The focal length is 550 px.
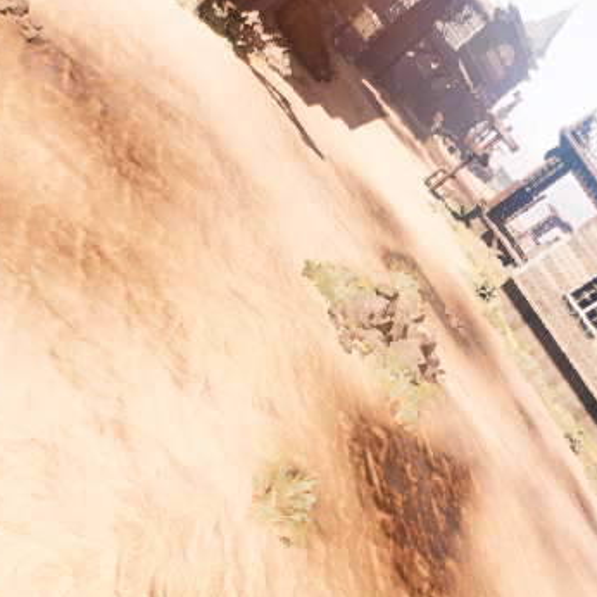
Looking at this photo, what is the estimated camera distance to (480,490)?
21.0ft

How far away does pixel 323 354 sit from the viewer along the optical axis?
5.55m

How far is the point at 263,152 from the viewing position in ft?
26.0

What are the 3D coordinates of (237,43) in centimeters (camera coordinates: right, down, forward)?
(-93, -426, 973)

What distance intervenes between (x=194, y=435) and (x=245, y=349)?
3.62ft

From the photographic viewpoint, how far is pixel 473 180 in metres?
42.2

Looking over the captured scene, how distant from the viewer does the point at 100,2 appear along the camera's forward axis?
266 inches

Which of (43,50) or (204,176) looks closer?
(43,50)

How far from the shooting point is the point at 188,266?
4768mm

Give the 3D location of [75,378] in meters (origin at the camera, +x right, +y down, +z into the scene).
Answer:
(-1.17, 0.44, 3.22)

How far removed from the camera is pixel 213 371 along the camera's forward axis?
410cm

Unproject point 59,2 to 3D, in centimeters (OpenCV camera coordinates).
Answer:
(-226, -289, 598)

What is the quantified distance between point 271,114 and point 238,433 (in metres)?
6.76

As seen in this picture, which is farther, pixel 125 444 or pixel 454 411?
pixel 454 411

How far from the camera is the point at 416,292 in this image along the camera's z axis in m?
9.79

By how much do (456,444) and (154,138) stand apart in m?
4.89

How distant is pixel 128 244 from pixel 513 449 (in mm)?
7166

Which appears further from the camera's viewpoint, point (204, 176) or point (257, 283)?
point (204, 176)

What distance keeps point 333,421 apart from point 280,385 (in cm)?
67

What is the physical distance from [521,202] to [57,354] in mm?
22420

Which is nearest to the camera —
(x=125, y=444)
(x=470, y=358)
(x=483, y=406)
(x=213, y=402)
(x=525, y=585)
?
(x=125, y=444)

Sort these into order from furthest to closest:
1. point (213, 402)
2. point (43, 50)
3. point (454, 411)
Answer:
point (454, 411), point (43, 50), point (213, 402)

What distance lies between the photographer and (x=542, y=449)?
1019 cm
